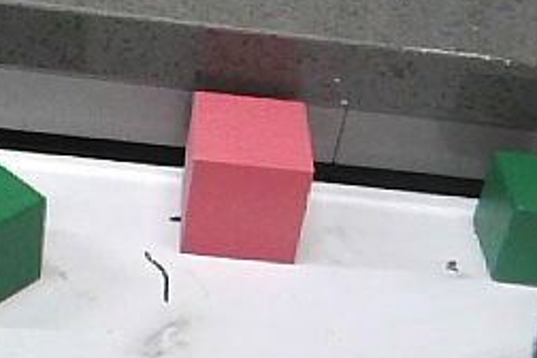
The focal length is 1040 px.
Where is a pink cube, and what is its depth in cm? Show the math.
Pixel: (250, 156)
Edges: (240, 256), (256, 99)
Span in pixels = √((256 - 240)² + (256 - 99)²) = 158 px
Real span ≈ 8.0 cm
Distance from the camera = focal length × real span / span in pixels = 1040 × 8.0 / 158 = 52.7 cm
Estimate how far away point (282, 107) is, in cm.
54.5
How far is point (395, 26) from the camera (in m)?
0.569
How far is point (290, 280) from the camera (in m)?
0.521
